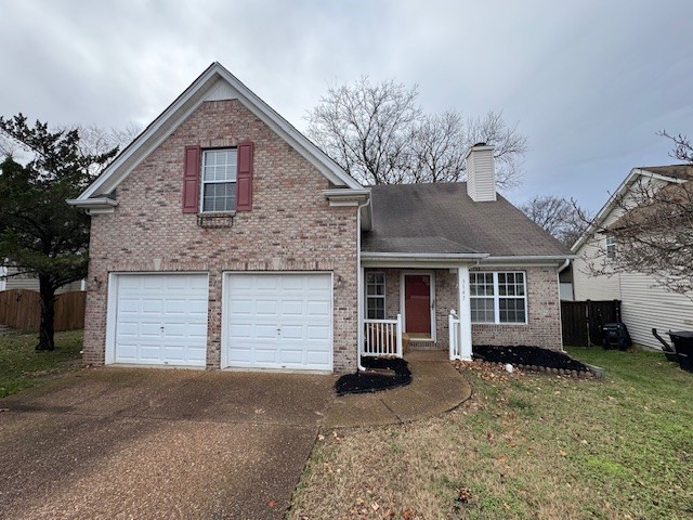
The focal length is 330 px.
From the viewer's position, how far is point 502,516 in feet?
10.0

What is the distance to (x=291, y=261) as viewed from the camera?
787cm

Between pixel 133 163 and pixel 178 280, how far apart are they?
3.27 m

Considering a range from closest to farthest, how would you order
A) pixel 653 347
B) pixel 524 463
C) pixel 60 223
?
pixel 524 463
pixel 60 223
pixel 653 347

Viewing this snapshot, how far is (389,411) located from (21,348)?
13.6m

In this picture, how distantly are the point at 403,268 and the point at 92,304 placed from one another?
27.2 ft

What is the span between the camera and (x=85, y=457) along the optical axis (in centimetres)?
407

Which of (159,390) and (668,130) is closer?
(668,130)

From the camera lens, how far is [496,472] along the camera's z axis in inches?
149

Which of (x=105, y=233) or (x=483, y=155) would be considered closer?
(x=105, y=233)

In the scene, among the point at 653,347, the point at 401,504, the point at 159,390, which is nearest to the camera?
the point at 401,504

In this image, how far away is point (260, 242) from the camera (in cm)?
800

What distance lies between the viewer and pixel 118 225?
8445 mm

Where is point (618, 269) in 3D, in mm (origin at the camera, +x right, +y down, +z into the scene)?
(4306, 146, 5250)

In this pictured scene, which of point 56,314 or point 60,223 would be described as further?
point 56,314

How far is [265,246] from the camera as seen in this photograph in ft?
26.2

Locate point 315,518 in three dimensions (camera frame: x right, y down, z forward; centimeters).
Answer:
(-28, 233, 299)

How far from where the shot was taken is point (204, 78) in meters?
8.18

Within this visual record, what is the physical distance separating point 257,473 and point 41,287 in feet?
36.3

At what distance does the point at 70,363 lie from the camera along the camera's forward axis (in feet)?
28.8

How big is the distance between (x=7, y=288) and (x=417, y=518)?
88.2ft

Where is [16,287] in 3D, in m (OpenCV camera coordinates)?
(-19.63, 1.64, 19.77)

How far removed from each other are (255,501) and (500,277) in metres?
9.87
